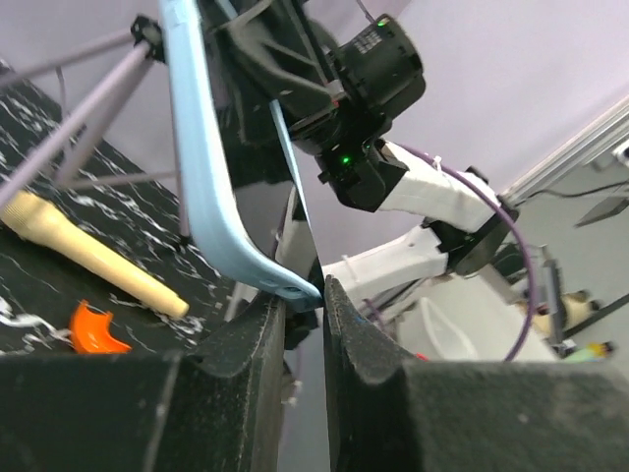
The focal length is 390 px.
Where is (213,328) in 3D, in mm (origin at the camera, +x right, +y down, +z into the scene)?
(-138, 132, 567)

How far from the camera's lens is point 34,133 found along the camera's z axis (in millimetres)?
565

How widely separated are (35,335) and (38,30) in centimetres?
54.0

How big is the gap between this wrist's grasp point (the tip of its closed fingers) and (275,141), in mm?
73

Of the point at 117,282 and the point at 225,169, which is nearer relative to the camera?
the point at 225,169

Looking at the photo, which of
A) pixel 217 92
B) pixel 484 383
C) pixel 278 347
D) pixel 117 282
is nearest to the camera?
pixel 484 383

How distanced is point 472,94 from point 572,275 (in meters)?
2.727

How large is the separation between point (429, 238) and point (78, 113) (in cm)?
43.3

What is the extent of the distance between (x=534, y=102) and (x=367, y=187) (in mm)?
532

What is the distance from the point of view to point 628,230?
106.72 inches

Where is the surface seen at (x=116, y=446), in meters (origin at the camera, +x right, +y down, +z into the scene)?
(-0.015, 0.016, 0.029)

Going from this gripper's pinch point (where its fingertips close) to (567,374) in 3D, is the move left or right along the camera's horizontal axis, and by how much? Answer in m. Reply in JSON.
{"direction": "right", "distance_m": 0.025}

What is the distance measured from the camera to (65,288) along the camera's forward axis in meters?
0.431

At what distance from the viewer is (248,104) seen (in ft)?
0.589

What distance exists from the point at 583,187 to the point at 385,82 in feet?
2.078

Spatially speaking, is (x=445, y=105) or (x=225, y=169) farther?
(x=445, y=105)

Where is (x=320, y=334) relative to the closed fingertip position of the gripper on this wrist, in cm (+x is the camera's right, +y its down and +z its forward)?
(2.9, 17.6, 63.5)

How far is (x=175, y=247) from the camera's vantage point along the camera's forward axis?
0.629 meters

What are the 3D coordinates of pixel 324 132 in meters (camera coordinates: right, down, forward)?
(0.014, -0.083, 0.298)

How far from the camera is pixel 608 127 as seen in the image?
0.671 meters

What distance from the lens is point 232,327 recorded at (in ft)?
0.303

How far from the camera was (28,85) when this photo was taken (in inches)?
24.84

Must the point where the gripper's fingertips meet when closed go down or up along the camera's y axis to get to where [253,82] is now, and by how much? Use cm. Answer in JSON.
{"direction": "up", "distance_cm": 8.8}

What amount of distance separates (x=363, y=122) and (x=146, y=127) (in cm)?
52.4

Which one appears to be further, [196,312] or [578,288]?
[578,288]

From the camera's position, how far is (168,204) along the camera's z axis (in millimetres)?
698

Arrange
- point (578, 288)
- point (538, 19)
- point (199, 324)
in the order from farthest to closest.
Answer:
point (578, 288) → point (538, 19) → point (199, 324)
